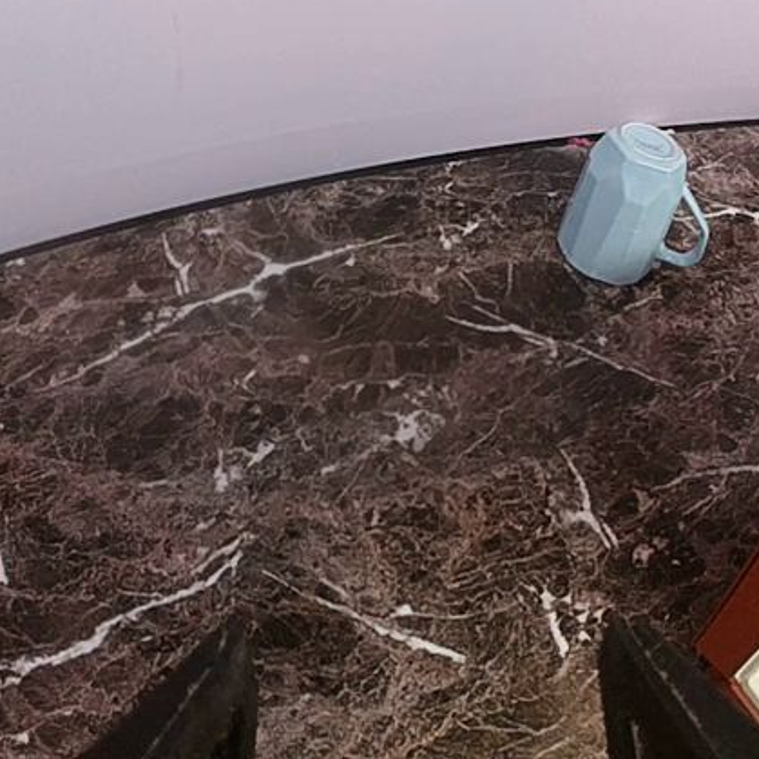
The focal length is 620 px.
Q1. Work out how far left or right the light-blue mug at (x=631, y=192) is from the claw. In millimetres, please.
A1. Estimate: 147 millimetres to the right.

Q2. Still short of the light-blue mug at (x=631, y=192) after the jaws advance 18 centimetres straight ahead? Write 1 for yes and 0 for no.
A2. 1

